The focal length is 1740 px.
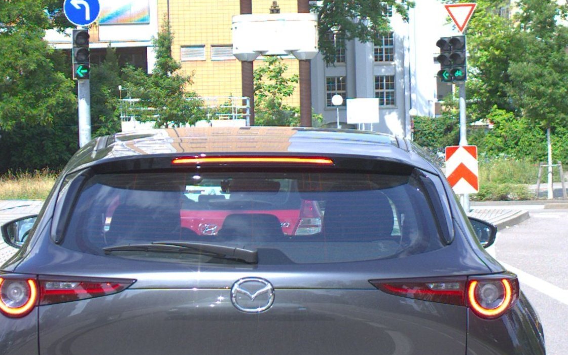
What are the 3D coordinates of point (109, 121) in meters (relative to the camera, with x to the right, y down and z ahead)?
(-7.48, -2.36, 74.28)

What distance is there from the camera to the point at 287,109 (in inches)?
3079

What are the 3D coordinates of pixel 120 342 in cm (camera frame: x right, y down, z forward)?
(-44, 45, 473)

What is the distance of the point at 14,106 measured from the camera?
67054 mm

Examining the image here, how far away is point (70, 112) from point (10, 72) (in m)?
3.25

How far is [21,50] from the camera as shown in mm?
66537

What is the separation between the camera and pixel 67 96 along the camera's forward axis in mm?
67565

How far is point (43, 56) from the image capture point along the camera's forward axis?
6652cm

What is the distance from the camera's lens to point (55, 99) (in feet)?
222

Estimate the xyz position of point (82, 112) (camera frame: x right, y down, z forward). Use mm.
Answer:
(-8560, -2721, 73529)

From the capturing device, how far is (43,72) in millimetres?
69314

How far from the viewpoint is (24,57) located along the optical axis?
6637 centimetres

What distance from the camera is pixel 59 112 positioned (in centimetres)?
6737
